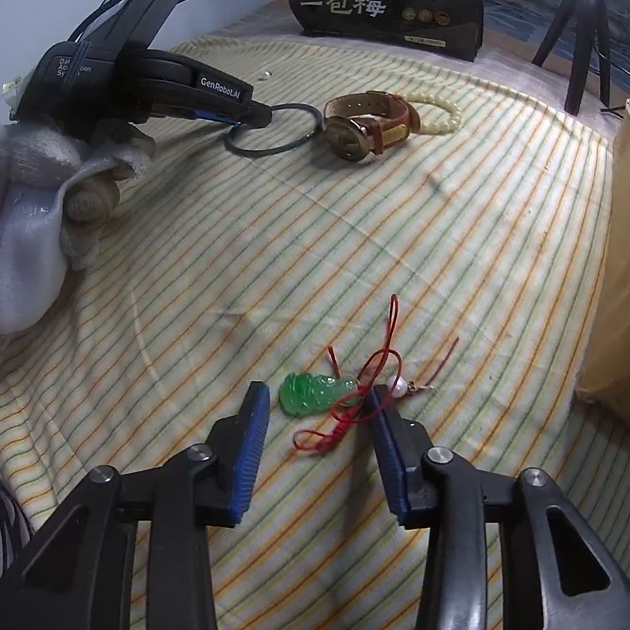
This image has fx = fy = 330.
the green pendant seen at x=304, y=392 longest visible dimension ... 1 inch
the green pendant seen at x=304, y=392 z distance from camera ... 5 inches
